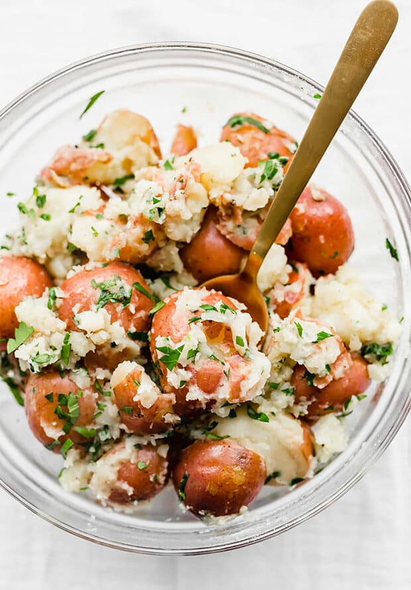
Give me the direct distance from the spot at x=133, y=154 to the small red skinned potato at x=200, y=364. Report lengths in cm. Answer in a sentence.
The distance is about 11.2 centimetres.
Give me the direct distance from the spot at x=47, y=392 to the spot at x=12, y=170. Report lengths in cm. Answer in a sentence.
The distance is about 13.8 centimetres.
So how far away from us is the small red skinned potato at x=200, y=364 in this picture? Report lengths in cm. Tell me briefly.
Roughly 38.1 centimetres.
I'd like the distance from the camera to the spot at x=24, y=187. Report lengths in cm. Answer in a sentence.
It's about 49.0 centimetres away.
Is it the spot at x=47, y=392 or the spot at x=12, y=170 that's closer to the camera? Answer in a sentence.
That's the spot at x=47, y=392.
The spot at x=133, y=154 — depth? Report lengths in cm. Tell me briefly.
About 43.7 centimetres.
